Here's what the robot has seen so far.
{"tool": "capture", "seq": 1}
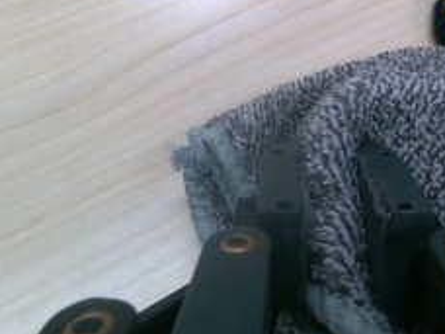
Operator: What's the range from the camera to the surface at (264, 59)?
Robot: 15.9 cm
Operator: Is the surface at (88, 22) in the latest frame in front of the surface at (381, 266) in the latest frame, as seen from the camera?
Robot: no
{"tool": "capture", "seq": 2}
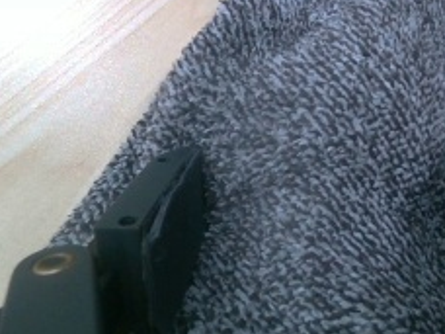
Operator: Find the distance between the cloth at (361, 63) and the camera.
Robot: 9.6 cm
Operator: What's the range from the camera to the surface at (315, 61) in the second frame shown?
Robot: 10.0 cm
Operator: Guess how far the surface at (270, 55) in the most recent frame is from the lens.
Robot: 11.1 cm
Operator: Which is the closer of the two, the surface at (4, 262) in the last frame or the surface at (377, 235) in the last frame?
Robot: the surface at (377, 235) in the last frame
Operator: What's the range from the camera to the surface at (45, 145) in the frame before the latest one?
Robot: 15.0 cm
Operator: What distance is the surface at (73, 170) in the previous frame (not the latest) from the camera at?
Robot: 14.6 cm
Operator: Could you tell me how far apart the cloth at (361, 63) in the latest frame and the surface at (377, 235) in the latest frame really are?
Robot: 4.1 cm
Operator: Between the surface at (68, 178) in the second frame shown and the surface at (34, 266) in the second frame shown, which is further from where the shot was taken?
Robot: the surface at (68, 178) in the second frame shown
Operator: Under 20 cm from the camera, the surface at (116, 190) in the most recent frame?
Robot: yes
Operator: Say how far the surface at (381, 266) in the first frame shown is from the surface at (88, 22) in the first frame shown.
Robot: 14.6 cm
